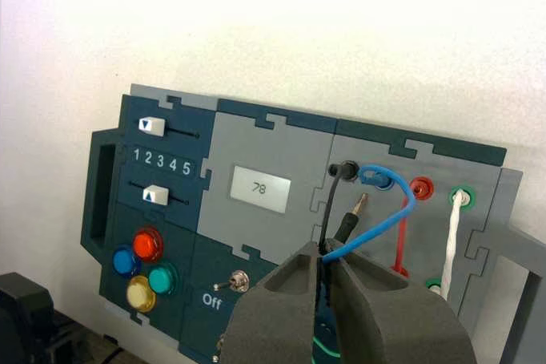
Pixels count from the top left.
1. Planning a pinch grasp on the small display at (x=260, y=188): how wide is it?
Something like 0.024 m.
